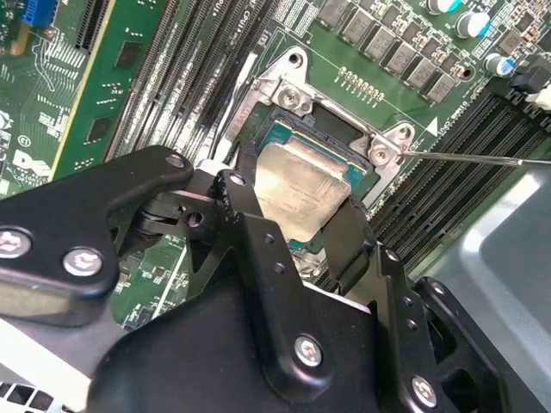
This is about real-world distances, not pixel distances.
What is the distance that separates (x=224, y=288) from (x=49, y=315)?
3.2 centimetres

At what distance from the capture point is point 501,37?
5.09 inches

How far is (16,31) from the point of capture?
115 millimetres

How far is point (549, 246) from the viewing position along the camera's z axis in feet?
0.452

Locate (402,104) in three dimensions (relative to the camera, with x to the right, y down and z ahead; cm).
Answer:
(5.3, -4.2, 14.1)

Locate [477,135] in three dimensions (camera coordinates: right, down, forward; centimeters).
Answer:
(8.9, -3.0, 14.7)

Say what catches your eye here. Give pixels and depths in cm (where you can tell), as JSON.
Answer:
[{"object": "cpu", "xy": [296, 186], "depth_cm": 14.2}, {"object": "thin wire locking lever", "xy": [482, 159]}]

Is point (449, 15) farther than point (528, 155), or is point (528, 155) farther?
point (528, 155)

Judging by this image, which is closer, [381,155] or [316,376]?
[316,376]

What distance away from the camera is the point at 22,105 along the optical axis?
138mm

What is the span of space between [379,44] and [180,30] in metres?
0.073

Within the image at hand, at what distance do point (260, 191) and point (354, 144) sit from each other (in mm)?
45

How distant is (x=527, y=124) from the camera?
142 millimetres

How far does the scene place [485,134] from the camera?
14.7 cm

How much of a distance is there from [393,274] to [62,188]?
0.308ft

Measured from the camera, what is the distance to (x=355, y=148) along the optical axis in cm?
14.7

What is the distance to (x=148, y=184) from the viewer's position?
0.089m

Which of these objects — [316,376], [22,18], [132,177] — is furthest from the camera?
[22,18]
